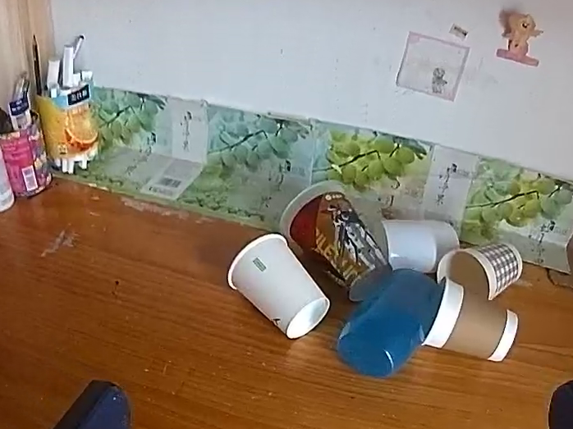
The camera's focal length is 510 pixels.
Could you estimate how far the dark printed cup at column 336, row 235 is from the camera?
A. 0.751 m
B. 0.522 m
B.
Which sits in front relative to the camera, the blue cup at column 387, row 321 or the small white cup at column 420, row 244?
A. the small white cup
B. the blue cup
B.
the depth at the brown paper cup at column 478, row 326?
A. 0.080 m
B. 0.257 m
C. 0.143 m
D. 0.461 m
D.
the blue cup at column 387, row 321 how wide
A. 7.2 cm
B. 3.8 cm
A.
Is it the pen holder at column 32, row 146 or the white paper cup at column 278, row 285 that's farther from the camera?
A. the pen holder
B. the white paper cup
A.
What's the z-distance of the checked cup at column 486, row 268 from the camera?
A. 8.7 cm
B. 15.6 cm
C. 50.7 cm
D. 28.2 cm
C.
